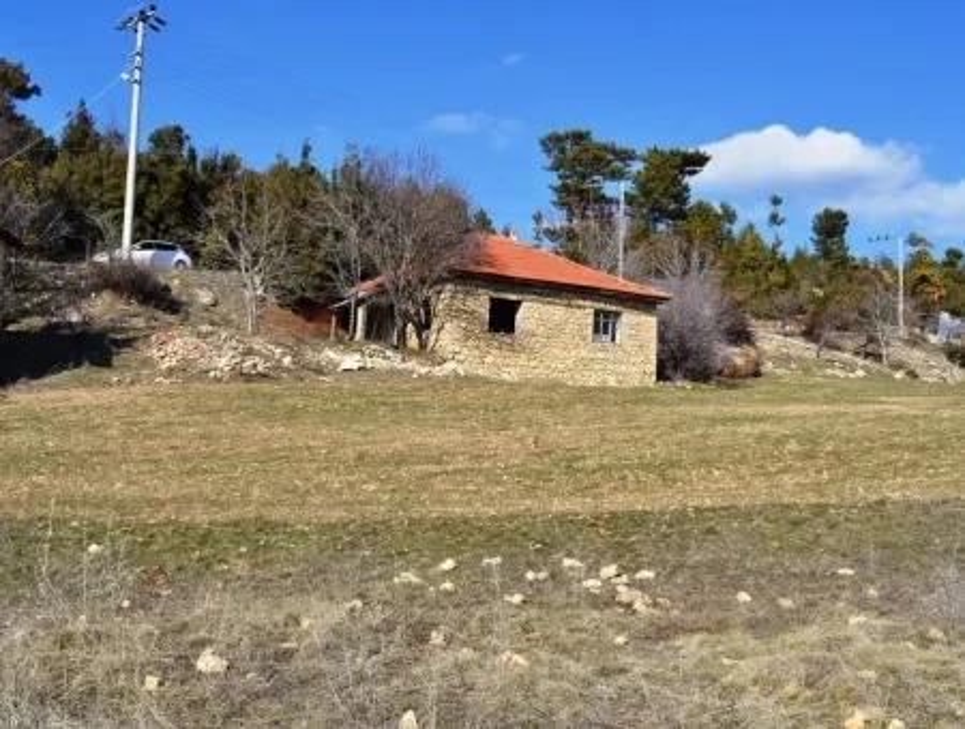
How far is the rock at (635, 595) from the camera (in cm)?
757.6
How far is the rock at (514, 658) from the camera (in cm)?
570.3
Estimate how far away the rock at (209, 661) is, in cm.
564.5
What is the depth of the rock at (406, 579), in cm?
820.3
